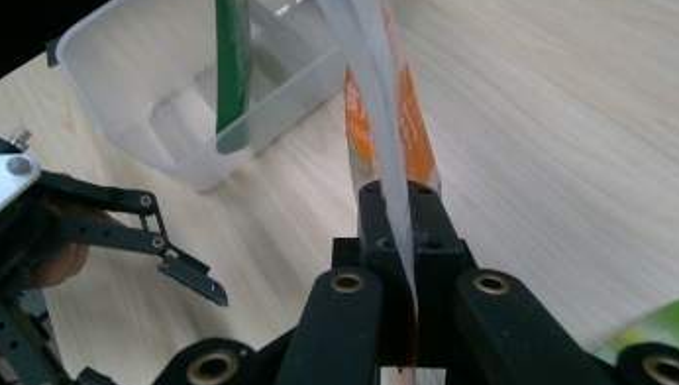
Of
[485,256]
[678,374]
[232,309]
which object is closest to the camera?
[678,374]

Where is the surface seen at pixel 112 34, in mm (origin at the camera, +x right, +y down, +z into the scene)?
(-182, -127, 343)

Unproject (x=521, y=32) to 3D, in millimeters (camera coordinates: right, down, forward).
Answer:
(149, -131, 341)

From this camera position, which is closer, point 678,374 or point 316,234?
point 678,374

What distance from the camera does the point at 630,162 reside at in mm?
270

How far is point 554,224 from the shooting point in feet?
0.865

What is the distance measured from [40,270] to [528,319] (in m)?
0.239

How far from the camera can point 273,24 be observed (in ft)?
1.359

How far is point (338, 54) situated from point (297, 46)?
0.319 ft

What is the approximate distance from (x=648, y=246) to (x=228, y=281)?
266 mm

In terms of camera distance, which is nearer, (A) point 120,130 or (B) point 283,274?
(B) point 283,274

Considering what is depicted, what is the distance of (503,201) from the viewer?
279 mm

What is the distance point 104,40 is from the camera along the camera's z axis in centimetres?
34.2

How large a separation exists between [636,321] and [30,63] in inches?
23.88

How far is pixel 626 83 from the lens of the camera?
0.296 meters

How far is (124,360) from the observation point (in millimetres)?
293

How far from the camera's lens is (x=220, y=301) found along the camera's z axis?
0.222m

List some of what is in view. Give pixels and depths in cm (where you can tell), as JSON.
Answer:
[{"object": "orange-and-white pouch", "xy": [381, 112]}, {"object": "table", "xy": [574, 122], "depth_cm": 29.2}, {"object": "clear plastic bin", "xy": [181, 93]}]
